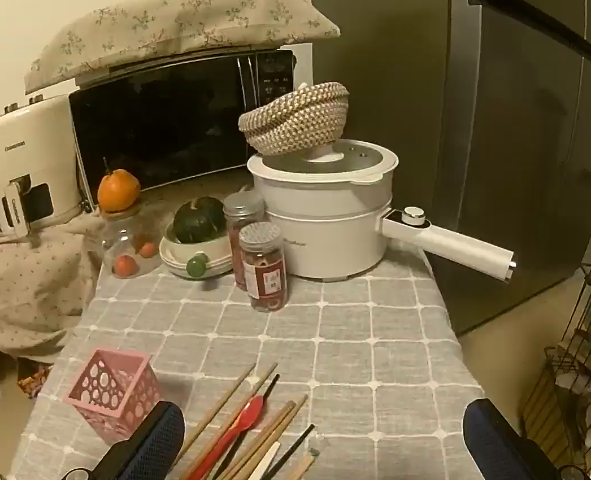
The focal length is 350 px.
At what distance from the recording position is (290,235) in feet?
1.681

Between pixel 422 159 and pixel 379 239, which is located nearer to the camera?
pixel 379 239

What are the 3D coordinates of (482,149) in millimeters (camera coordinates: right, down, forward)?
(324, -175, 542)

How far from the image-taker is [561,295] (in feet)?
3.216

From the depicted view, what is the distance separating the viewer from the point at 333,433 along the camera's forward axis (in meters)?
0.321

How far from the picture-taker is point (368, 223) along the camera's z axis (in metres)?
0.508

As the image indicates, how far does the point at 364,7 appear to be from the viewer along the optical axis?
67.4 cm

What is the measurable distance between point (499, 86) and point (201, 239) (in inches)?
22.70

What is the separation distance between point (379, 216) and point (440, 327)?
186 millimetres

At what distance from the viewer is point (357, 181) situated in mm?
450

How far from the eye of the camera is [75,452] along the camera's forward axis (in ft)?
0.966

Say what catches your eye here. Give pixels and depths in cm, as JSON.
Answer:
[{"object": "holder", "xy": [114, 395], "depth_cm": 32.5}]

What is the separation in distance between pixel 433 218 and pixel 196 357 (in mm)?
505

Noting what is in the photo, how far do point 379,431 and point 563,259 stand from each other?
106.6 cm

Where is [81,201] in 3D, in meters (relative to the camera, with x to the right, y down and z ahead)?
(-0.503, -0.113, 0.707)

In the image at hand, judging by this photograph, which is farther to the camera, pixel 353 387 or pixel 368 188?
pixel 368 188

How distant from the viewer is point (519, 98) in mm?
523

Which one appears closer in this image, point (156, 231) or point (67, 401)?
point (67, 401)
